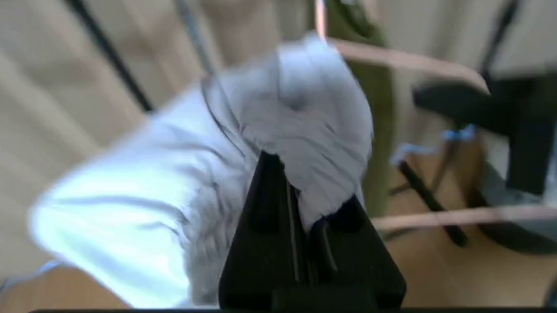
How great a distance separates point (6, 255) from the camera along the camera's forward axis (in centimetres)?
116.7

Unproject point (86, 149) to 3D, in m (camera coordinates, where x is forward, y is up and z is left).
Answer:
(0.833, 0.021, 0.558)

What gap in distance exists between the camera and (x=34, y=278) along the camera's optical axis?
1339 mm

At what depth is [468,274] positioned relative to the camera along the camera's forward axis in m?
1.018

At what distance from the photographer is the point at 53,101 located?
70.1 cm

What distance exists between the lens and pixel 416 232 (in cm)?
114.6

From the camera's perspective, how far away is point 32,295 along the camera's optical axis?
4.251 ft

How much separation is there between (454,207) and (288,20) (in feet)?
3.136

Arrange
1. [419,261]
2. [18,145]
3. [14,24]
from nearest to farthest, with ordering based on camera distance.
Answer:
[14,24], [18,145], [419,261]

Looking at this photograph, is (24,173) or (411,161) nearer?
(24,173)

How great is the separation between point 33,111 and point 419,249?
1.289m

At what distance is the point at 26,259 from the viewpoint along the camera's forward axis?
4.003 ft

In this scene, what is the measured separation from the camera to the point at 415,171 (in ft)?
4.115

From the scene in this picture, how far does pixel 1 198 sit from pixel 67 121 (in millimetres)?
438

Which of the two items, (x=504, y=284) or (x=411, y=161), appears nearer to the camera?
(x=504, y=284)

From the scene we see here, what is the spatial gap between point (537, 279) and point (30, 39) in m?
1.542

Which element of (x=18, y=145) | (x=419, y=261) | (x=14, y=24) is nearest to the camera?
(x=14, y=24)

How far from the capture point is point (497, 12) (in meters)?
0.850

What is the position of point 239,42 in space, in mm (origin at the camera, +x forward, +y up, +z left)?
(699, 273, 93)

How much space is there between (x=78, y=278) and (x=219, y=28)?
1.315 meters

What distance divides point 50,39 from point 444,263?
132.6 cm

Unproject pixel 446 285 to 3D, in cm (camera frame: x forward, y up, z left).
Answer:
(100.9, -44.2, -57.6)
